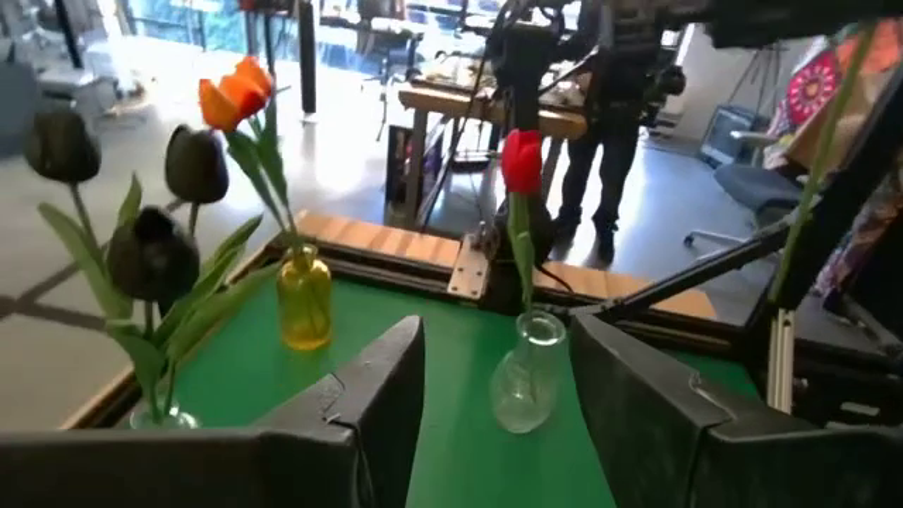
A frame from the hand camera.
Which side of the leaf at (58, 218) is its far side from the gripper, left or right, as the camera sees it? left
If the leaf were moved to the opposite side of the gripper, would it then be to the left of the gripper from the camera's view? no
